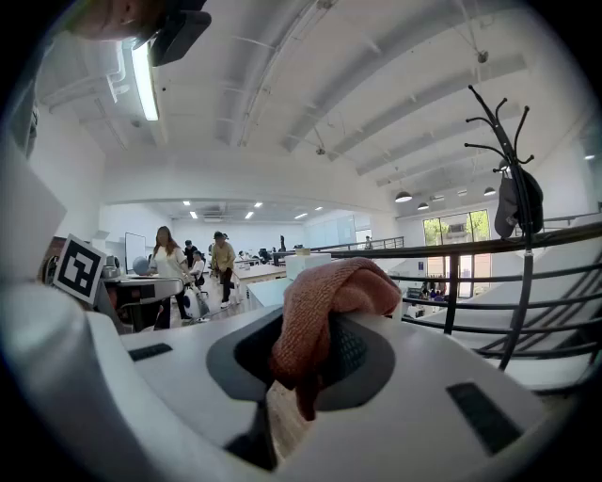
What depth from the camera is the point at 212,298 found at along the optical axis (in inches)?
121.27

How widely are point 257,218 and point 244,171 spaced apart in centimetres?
311.9

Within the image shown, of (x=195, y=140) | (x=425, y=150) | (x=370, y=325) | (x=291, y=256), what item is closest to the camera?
(x=370, y=325)

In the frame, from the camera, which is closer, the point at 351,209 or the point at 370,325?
the point at 370,325

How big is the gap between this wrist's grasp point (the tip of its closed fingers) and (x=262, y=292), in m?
1.146

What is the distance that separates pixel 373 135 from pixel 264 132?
2751 millimetres

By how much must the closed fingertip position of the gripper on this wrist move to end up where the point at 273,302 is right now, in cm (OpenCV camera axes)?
(-19.7, 38.5, 77.8)

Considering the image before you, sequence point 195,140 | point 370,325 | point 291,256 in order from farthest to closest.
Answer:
point 195,140
point 291,256
point 370,325

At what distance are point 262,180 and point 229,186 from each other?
2.633 ft

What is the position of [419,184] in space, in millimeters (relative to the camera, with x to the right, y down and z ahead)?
(4800, -2140, 4764)

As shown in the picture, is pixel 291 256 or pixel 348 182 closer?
pixel 291 256

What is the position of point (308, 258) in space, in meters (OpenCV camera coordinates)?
(0.034, 0.189, 1.222)

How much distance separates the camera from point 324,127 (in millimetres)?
2903

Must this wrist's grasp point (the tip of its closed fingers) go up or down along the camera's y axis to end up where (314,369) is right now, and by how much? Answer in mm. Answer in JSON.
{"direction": "down", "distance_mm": 33}

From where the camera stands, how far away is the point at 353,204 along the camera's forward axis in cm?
477.1

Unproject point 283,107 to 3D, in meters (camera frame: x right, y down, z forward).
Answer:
(-0.397, -2.490, 2.187)

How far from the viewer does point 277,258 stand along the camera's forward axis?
298.5cm

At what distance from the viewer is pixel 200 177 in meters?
2.396

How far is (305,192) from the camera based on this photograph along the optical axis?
3.777m

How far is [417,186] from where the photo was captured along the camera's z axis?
488.3 cm

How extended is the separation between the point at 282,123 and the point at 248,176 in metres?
1.399

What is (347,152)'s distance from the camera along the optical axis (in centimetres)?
380.3

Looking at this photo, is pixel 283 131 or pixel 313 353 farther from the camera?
pixel 283 131

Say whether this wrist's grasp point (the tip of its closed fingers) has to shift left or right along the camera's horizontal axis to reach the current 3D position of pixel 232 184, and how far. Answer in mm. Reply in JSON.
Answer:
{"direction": "left", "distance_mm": 1516}

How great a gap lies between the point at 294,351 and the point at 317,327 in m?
0.019

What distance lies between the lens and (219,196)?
2.593 m

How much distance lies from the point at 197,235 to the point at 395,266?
879.2 centimetres
